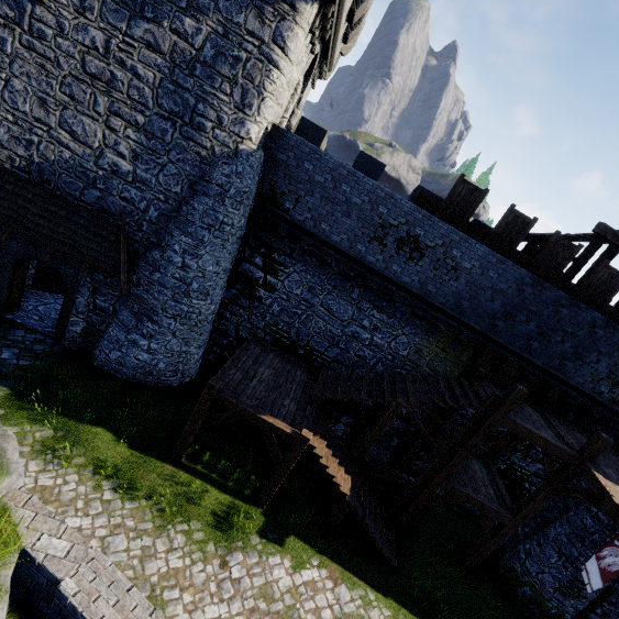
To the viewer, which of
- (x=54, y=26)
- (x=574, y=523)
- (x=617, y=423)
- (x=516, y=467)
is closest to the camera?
(x=54, y=26)

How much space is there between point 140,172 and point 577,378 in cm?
1693

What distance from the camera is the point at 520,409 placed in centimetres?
1211

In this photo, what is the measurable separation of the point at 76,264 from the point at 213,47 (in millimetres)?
8281

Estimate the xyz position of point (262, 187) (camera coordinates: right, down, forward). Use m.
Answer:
(-1.69, -4.37, 12.83)

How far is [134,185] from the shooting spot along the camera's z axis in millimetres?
11464

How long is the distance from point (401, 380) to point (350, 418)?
13.4 feet

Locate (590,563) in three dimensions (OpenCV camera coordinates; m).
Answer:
(8.18, 7.39, 9.87)

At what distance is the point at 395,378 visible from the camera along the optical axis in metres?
12.4

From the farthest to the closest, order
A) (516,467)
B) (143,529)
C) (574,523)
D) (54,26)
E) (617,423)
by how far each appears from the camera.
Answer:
(516,467) > (617,423) > (574,523) > (54,26) > (143,529)

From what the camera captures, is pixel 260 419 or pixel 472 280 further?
pixel 472 280

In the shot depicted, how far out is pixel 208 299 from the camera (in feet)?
41.1

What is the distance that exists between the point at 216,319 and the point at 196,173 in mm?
6164

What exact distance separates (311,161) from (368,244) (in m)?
3.50

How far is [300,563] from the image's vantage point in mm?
9831

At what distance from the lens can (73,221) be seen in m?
11.5

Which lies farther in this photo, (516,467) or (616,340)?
(516,467)

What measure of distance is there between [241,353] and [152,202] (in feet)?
18.8

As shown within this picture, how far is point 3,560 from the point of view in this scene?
3.65 meters

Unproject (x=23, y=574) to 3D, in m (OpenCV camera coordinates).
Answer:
(-3.30, 3.07, 4.03)

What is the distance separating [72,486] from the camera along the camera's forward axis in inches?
359

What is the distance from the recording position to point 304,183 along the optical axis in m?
12.6
